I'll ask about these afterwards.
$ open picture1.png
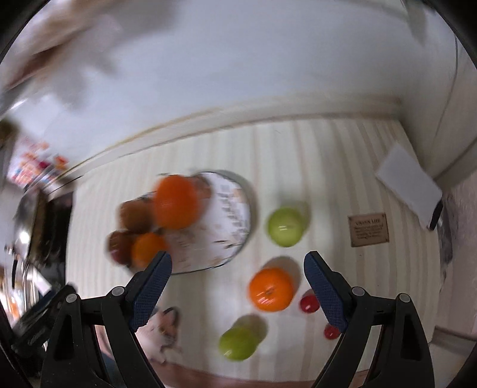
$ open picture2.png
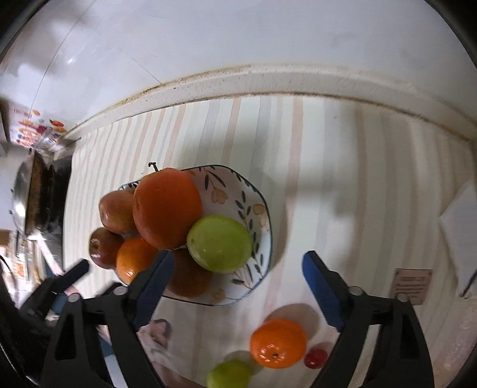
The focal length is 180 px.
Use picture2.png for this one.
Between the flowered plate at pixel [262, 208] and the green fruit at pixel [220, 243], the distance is 0.055m.
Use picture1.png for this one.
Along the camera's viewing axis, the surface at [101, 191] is 0.427m out.
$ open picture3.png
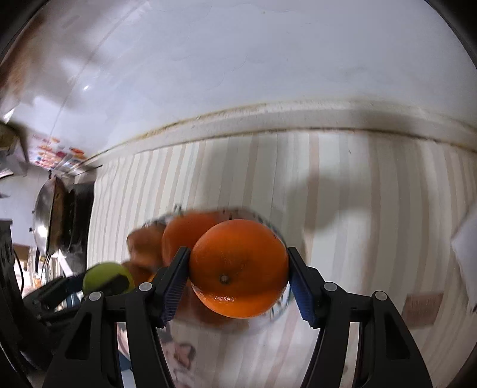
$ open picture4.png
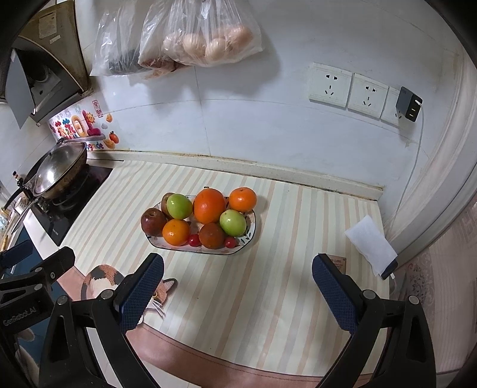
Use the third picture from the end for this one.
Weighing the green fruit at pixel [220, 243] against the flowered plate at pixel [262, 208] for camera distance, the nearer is the green fruit.
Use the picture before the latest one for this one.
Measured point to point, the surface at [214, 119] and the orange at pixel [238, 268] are 0.224m apart.
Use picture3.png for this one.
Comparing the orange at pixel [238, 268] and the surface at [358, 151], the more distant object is the surface at [358, 151].
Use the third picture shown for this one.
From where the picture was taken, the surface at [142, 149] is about 0.365m away.
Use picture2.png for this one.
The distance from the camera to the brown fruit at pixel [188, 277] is 0.166m.
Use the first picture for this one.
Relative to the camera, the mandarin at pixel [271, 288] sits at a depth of 0.206m.
